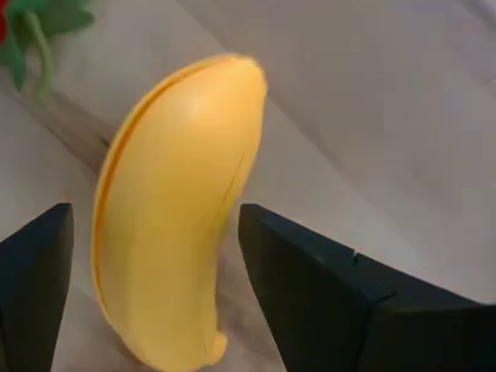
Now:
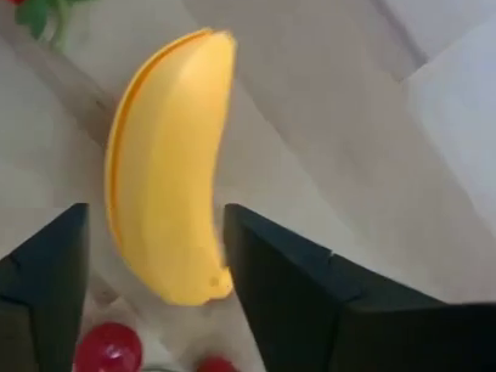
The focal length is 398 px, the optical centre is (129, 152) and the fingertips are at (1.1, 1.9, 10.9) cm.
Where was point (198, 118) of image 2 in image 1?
[214, 148]
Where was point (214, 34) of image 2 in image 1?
[240, 60]
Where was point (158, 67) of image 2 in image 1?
[161, 99]
